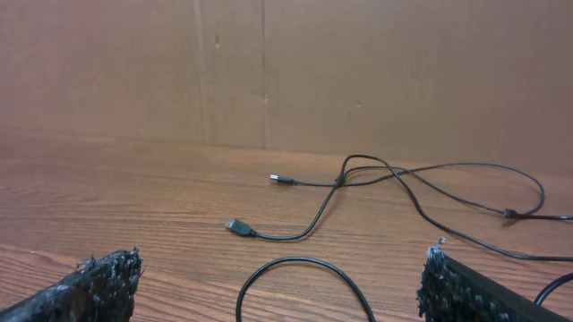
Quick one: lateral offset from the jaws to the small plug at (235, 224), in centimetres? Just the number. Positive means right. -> -6.7
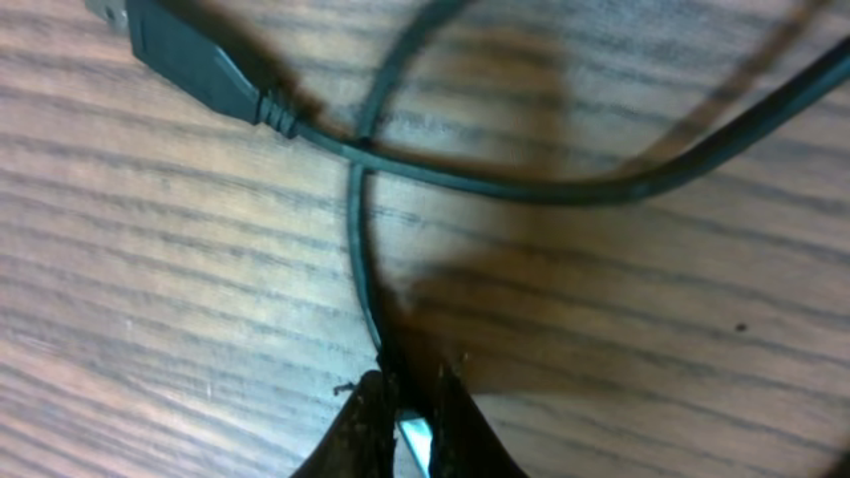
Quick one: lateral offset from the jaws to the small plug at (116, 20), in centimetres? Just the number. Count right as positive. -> -6.4
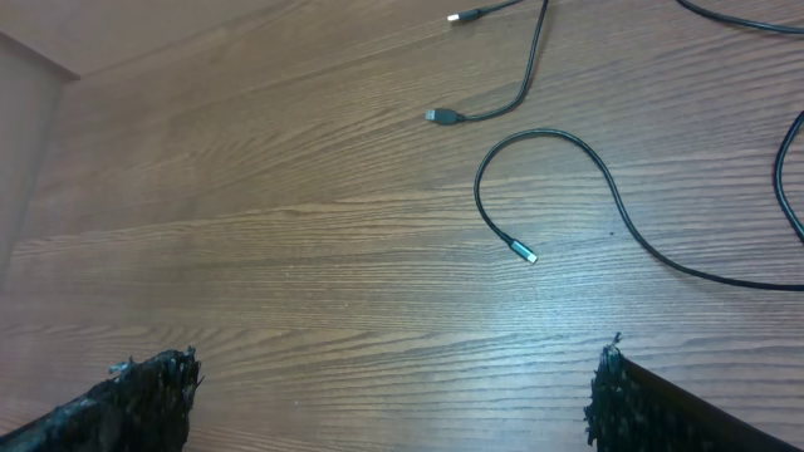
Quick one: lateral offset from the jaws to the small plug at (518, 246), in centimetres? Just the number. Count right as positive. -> +11.9
